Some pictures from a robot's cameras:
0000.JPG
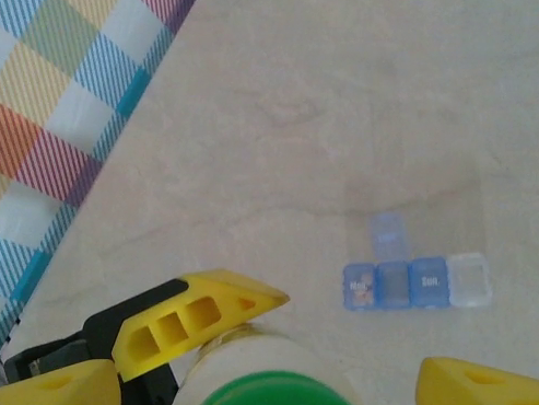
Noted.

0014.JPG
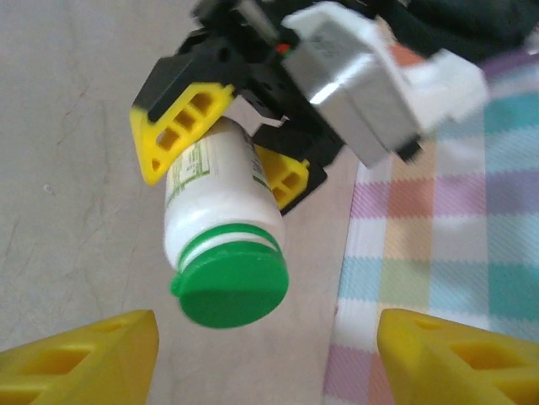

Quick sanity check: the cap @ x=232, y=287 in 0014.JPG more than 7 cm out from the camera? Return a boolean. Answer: True
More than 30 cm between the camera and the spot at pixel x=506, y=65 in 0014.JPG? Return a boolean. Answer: True
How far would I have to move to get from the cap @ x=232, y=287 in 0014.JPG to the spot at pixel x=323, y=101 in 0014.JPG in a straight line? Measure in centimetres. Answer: ~6.9 cm
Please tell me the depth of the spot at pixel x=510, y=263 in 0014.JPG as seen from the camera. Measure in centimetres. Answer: ~53.2 cm
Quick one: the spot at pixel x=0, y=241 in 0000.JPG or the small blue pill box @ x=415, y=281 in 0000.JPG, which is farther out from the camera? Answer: The spot at pixel x=0, y=241 in 0000.JPG
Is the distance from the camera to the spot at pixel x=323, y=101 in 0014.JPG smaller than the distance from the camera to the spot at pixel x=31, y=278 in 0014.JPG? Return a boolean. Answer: True
